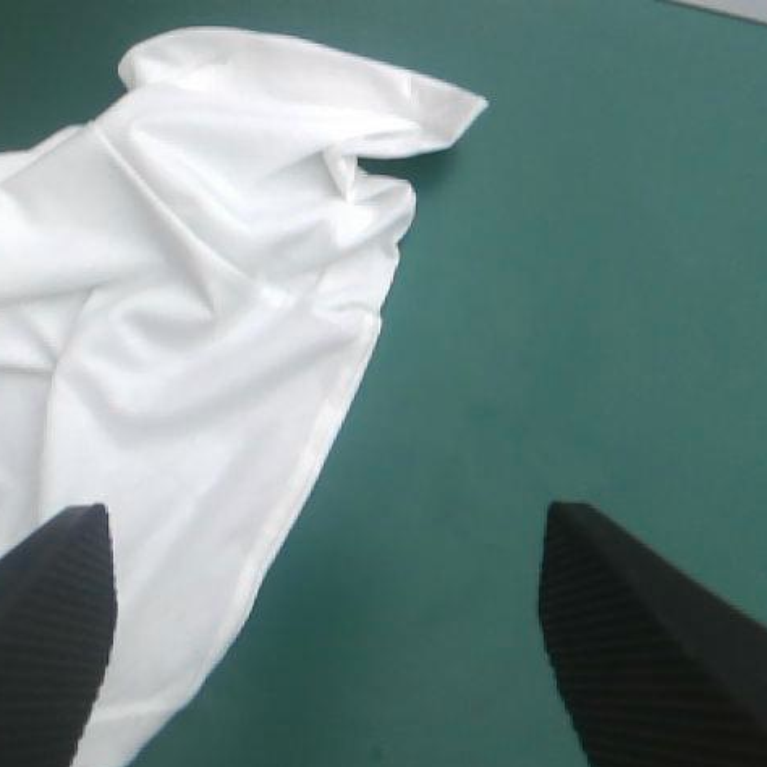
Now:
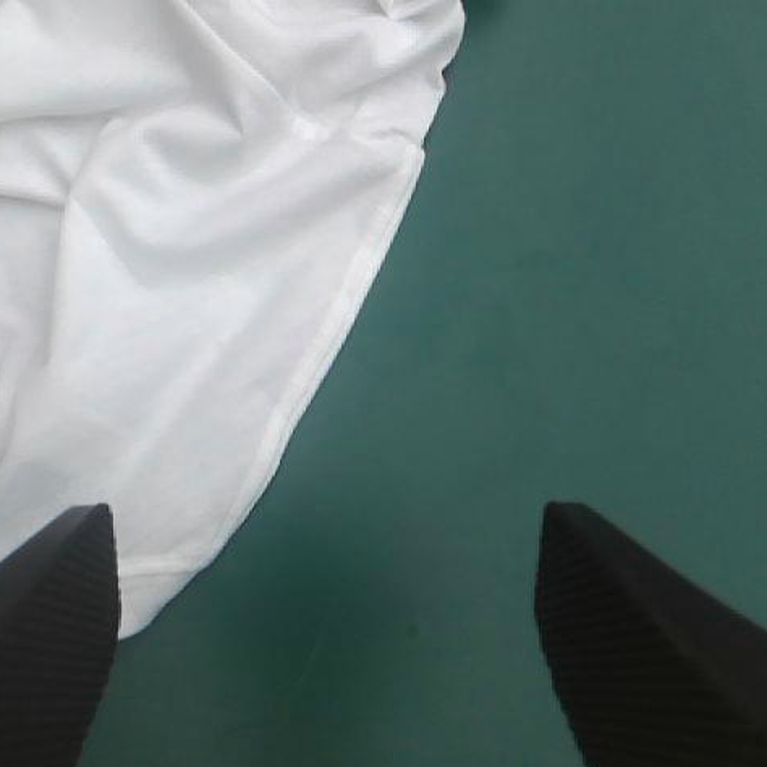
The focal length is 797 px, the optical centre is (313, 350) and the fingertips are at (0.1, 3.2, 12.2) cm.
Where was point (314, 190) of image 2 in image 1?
[281, 357]
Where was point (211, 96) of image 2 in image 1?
[184, 278]
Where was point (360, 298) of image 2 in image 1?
[324, 452]
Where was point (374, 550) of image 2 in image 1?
[342, 686]
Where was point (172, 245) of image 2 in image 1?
[150, 412]
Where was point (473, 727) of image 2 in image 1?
out of view
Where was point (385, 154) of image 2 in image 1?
[345, 326]
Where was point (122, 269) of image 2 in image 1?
[104, 434]
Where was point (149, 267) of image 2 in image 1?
[130, 431]
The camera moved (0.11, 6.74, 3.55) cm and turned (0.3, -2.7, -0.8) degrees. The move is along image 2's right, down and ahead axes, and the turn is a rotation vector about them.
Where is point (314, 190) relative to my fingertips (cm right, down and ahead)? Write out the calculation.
In image 1: (281, 357)
Lens distortion: small
Corrected for the turn = (281, 357) rotated by (-0.3, 2.7, 0.8) degrees = (318, 361)
Parallax in y = 361 - 190 = 171 px
Pixels from centre = 361 - 350 = 11 px
Depth = (focal length * move down - pixels from centre * move ahead) / parallax = (797 * 6.74 - 11 * 3.55) / 171 = (5371.78 - 39.05) / 171 = 5332.73 / 171 = 31.2 cm
Right of the camera = (x - centre x) * depth / focal length = (314 - 313) * 31.2 / 797 = 0.0 cm
Down from the camera = (y - centre y) * depth / focal length = (190 - 350) * 31.2 / 797 = -6.3 cm
Offset = (right, down, depth) - fingertips = (0.0, -6.3, 31.2) - (0.1, 3.2, 12.2) = (-0.1, -9.5, 19.0) cm
Would the fingertips close on that exact spot? no
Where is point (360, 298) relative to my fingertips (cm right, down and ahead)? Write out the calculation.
In image 1: (324, 452)
Lens distortion: small
Corrected for the turn = (324, 452) rotated by (-0.3, 2.7, 0.8) degrees = (360, 457)
Parallax in y = 457 - 298 = 159 px
Pixels from centre = 457 - 350 = 107 px
Depth = (focal length * move down - pixels from centre * move ahead) / parallax = (797 * 6.74 - 107 * 3.55) / 159 = (5371.78 - 379.85) / 159 = 4991.93 / 159 = 31.4 cm
Right of the camera = (x - centre x) * depth / focal length = (360 - 313) * 31.4 / 797 = 1.9 cm
Down from the camera = (y - centre y) * depth / focal length = (298 - 350) * 31.4 / 797 = -2.0 cm
Offset = (right, down, depth) - fingertips = (1.9, -2.0, 31.4) - (0.1, 3.2, 12.2) = (1.8, -5.2, 19.2) cm
Would the fingertips close on that exact spot? no
